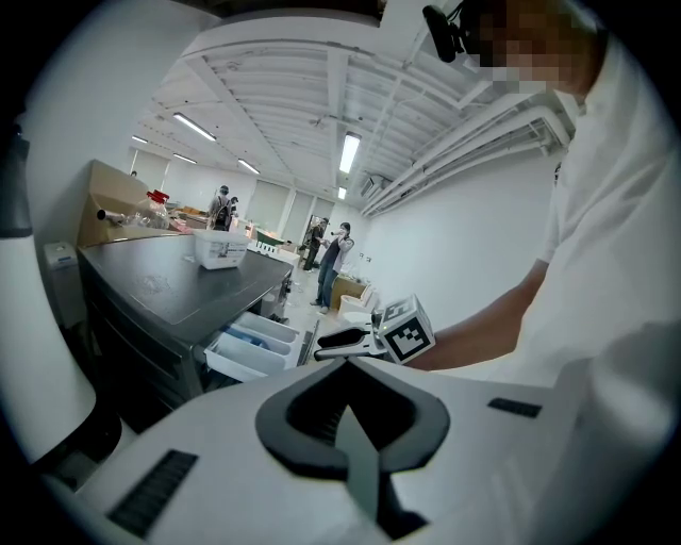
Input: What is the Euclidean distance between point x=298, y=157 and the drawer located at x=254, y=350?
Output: Roughly 4.29 m
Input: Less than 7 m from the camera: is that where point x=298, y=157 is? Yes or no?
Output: Yes
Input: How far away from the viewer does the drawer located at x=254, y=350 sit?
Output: Roughly 0.27 m
